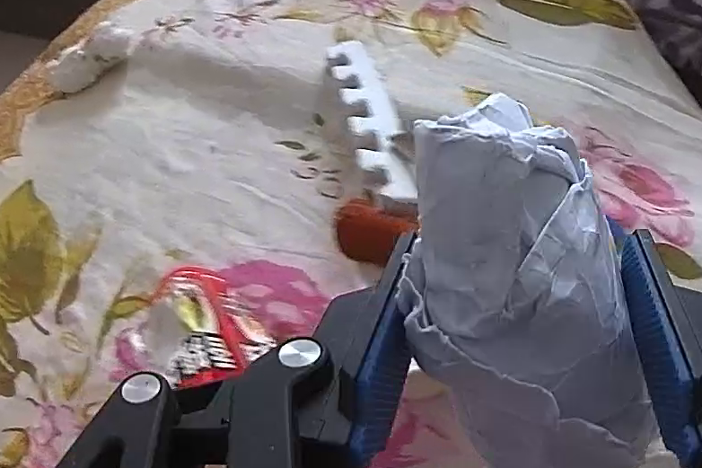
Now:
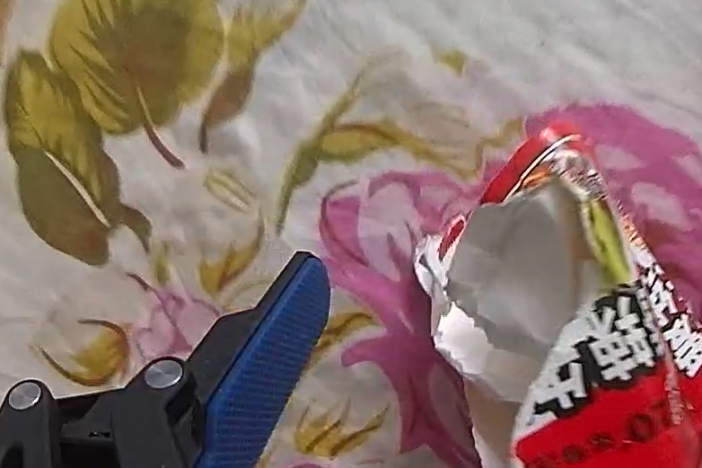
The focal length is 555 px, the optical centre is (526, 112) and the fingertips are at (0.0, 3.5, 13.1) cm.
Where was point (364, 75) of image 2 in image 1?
[131, 270]
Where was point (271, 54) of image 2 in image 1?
[87, 266]
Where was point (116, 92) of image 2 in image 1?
[11, 298]
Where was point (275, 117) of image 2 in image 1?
[91, 300]
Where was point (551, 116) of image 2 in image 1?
[222, 273]
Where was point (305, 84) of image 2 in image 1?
[104, 280]
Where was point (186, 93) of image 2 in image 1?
[47, 294]
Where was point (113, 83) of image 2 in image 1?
[9, 293]
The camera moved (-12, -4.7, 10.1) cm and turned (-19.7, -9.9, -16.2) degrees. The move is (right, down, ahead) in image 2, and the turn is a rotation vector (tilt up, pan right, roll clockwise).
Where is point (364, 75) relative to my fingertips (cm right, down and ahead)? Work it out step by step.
Same point in image 1: (131, 270)
Lens distortion: too large to triangulate
Depth ≈ 17.0 cm
Right of the camera ≈ -5.1 cm
Down from the camera ≈ -1.2 cm
From the fingertips = (right, down, depth) − fingertips = (-5.1, -1.2, 17.0) − (0.0, 3.5, 13.1) = (-5.1, -4.7, 3.9) cm
If I closed now, would that point be between the fingertips? no
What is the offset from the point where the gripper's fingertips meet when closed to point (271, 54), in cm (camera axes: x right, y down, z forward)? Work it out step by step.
Same point in image 1: (87, 266)
Lens distortion: too large to triangulate
Depth ≈ 17.0 cm
Right of the camera ≈ -8.5 cm
Down from the camera ≈ -1.9 cm
From the fingertips = (right, down, depth) − fingertips = (-8.5, -1.9, 17.0) − (0.0, 3.5, 13.1) = (-8.5, -5.4, 3.9) cm
If I closed now, would that point be between the fingertips? no
